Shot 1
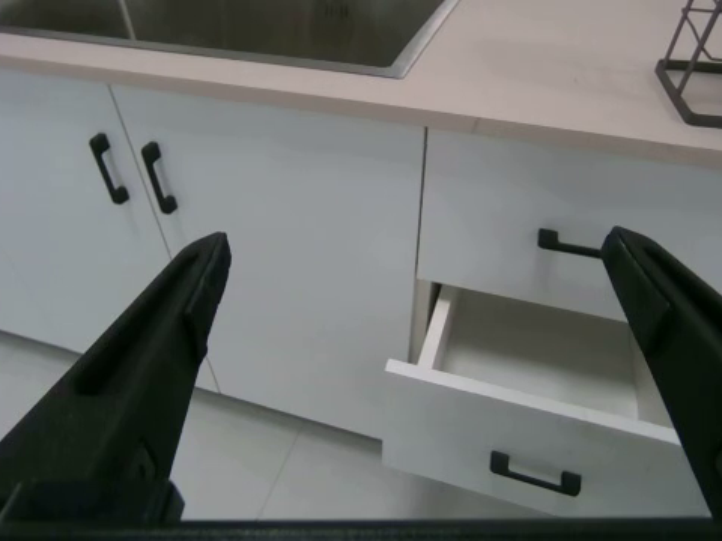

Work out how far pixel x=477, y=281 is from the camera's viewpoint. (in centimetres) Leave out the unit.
60.6
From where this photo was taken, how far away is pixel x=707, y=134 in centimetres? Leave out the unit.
43.2
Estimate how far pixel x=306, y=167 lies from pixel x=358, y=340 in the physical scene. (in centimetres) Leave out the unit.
29.1
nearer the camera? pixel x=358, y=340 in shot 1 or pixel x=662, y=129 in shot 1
pixel x=662, y=129 in shot 1
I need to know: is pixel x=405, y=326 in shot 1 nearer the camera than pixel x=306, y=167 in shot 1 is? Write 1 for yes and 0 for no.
0
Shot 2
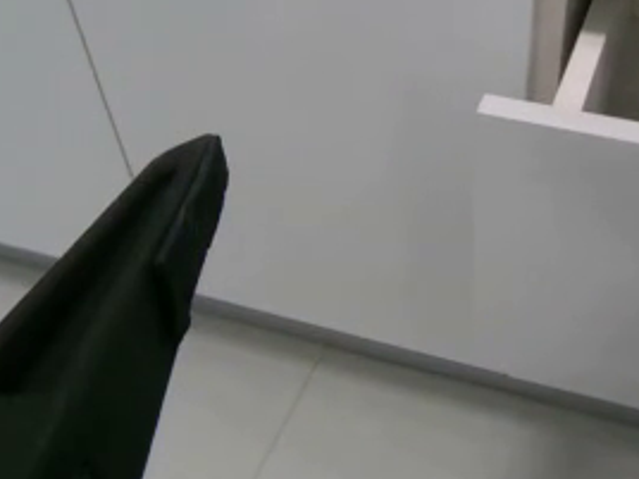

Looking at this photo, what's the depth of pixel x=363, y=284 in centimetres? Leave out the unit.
75.1
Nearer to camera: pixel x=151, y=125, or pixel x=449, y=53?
pixel x=449, y=53
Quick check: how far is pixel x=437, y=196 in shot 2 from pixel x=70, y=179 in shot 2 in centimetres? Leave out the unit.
38.5
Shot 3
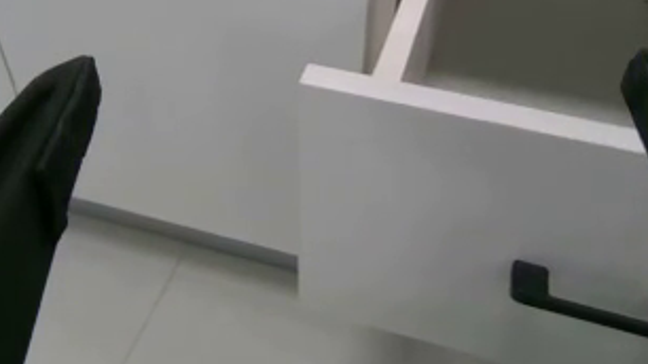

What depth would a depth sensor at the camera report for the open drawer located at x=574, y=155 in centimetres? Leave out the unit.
35.6
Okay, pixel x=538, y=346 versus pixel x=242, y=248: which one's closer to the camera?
pixel x=538, y=346
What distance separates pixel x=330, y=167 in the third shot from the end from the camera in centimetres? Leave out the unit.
56.9
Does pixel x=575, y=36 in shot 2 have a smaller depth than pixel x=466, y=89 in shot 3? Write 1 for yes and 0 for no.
1
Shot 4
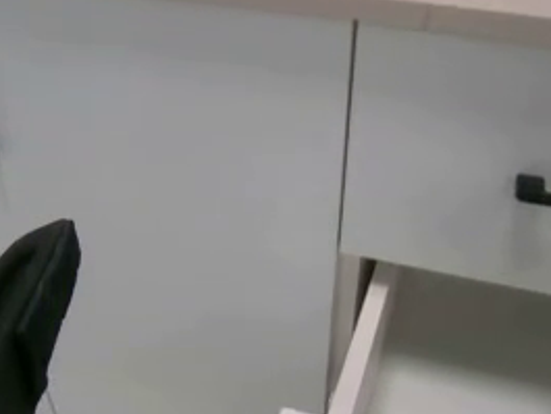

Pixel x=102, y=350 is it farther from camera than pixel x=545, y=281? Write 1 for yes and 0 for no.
1
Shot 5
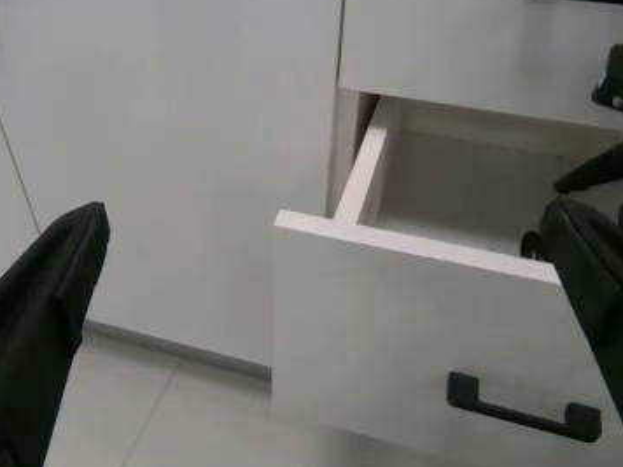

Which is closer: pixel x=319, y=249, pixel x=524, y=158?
pixel x=319, y=249
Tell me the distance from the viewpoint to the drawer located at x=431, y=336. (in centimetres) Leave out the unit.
39.4
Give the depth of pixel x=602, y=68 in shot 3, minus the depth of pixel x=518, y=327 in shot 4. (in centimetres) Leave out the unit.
-11.4
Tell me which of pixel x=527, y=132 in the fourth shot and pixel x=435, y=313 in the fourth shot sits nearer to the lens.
pixel x=527, y=132 in the fourth shot
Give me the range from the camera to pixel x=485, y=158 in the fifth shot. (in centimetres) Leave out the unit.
71.7
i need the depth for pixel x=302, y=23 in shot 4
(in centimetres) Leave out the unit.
50.4
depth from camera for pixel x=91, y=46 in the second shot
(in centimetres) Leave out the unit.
68.8
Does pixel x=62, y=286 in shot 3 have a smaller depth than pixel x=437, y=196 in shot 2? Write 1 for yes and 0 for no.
0
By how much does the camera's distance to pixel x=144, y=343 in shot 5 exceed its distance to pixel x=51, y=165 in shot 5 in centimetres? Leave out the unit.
24.0
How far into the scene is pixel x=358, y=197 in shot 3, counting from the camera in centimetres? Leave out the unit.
42.1
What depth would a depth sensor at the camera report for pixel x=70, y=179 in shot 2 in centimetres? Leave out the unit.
82.4
